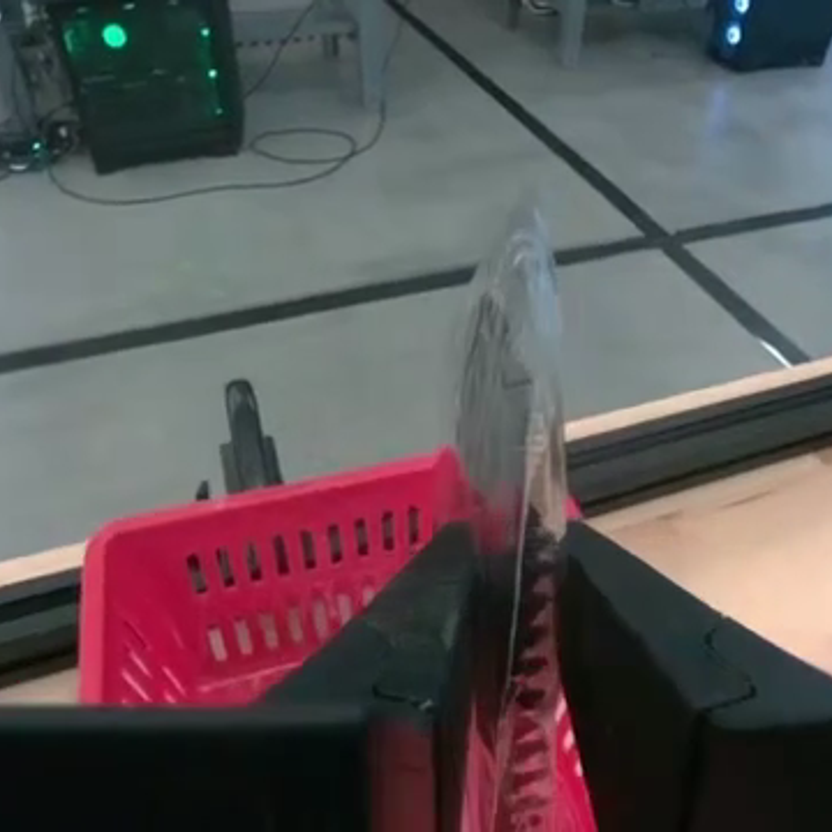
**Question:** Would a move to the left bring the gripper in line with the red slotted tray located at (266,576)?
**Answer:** yes

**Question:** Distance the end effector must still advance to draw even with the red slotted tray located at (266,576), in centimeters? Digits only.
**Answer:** 6.8

